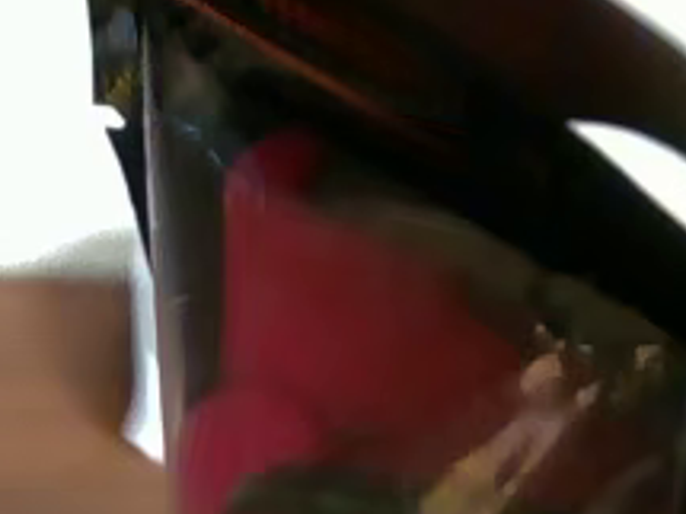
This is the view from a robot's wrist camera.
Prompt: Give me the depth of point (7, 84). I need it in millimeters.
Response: 577

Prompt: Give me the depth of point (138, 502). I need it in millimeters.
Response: 647

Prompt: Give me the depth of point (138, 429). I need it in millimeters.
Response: 659

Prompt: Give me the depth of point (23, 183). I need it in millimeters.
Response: 649

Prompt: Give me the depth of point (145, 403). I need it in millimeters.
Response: 677

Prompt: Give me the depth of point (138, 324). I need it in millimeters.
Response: 728

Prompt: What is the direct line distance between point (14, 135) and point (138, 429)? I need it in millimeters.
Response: 201

